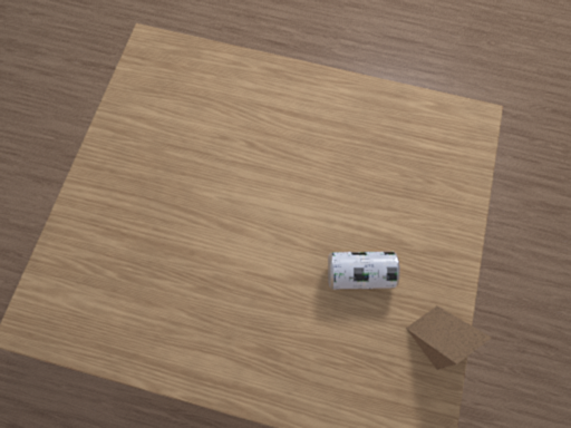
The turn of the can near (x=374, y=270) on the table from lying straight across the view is 1°.
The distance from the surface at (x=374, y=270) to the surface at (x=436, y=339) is 16 centimetres.
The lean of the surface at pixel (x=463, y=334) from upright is 37°.
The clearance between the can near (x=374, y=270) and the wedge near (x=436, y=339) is 7 centimetres.
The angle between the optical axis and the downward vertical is 21°.
